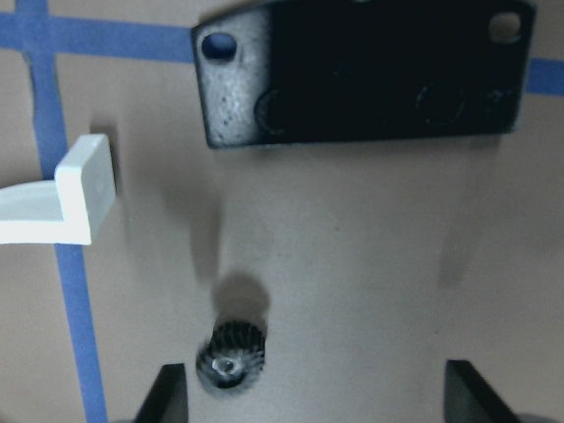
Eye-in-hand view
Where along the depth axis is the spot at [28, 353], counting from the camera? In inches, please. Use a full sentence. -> Looking through the camera, the spot at [28, 353] is about 7.5 inches away.
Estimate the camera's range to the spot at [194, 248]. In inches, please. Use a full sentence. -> From the look of it, the spot at [194, 248] is 6.4 inches from the camera.
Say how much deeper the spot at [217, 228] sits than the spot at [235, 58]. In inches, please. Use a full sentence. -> The extra depth of the spot at [217, 228] over the spot at [235, 58] is 1.4 inches.
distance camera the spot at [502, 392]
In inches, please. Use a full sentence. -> The distance between the lens and the spot at [502, 392] is 7.6 inches.
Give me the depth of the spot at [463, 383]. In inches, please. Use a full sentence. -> The spot at [463, 383] has a depth from the camera of 5.2 inches.
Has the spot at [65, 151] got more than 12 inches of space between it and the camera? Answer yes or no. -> No
